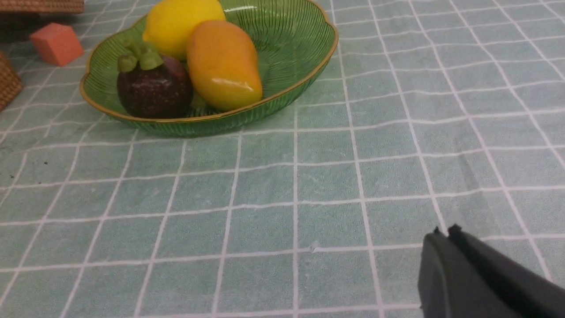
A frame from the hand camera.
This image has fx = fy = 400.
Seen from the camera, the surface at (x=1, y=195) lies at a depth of 33.0 cm.
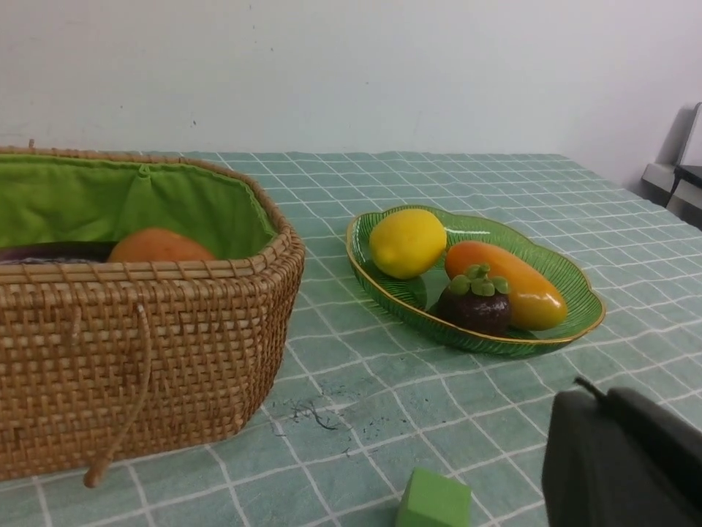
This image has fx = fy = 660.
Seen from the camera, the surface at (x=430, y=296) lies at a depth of 59.9 cm.
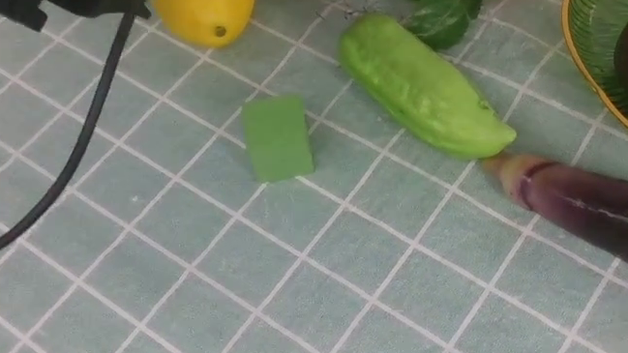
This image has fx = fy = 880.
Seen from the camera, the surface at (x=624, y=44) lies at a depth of 48.1 cm.
